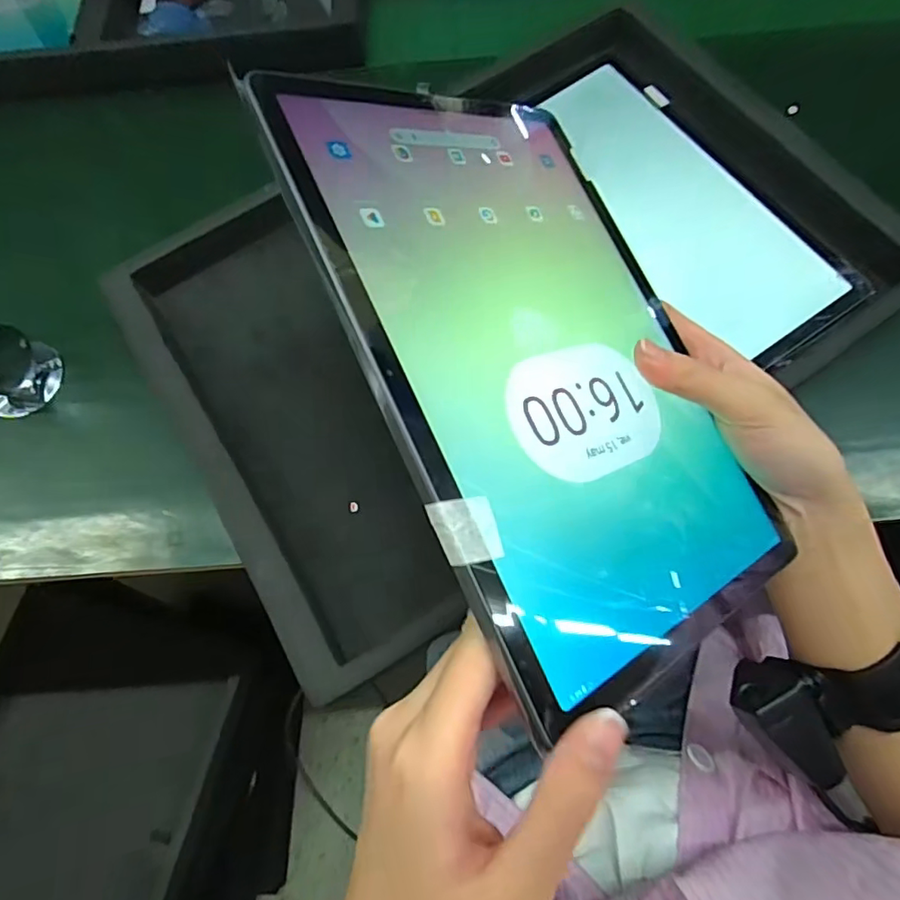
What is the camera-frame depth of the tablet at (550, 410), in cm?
22.4
